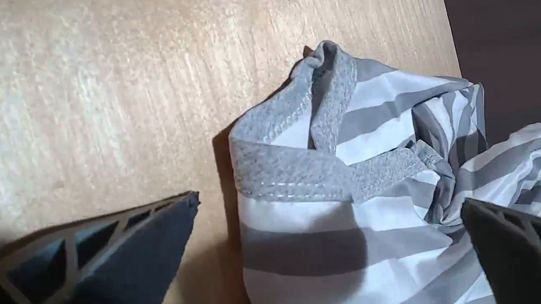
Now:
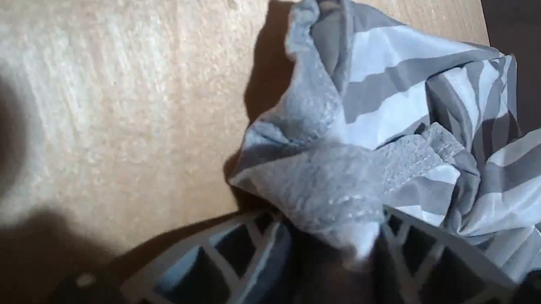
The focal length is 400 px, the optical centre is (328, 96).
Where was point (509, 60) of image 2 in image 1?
[477, 88]
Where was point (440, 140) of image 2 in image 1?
[424, 152]
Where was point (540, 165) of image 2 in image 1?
[500, 170]
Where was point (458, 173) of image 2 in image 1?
[439, 177]
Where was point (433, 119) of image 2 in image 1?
[418, 137]
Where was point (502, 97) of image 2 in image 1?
[472, 119]
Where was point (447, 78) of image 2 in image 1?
[427, 106]
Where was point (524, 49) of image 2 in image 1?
[497, 73]
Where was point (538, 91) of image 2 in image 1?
[511, 111]
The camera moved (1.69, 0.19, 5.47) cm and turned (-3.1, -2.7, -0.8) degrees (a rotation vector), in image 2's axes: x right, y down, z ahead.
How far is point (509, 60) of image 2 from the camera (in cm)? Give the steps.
Same point in image 1: (477, 88)
Lens distortion: small
Corrected for the turn = (477, 88) rotated by (3.1, 2.7, 0.8) degrees = (500, 68)
Shift in x = 500 - 509 = -9 px, too small to triangulate
Estimated depth ≈ 25.7 cm
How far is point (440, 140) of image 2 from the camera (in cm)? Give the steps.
Same point in image 1: (424, 152)
Lens distortion: small
Corrected for the turn = (424, 152) rotated by (3.1, 2.7, 0.8) degrees = (443, 132)
Shift in y = 132 - 140 = -8 px, too small to triangulate
Estimated depth ≈ 16.8 cm
